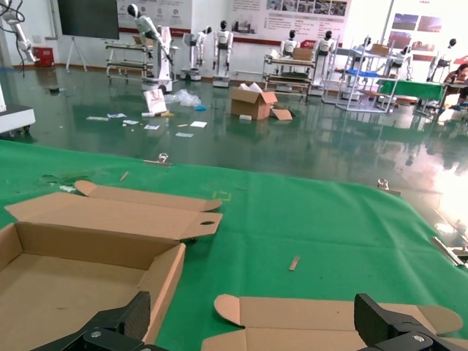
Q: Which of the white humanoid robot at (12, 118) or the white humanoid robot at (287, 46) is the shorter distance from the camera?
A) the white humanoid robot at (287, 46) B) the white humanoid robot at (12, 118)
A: B)
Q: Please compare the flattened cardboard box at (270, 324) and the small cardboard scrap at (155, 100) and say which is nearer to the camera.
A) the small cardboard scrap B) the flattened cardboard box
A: B)
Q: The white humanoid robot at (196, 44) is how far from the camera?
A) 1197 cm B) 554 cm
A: B)
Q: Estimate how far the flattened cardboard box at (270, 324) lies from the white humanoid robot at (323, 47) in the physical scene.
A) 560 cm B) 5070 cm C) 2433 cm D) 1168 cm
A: A)
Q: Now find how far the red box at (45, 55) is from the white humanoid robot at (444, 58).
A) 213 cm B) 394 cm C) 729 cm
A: C)
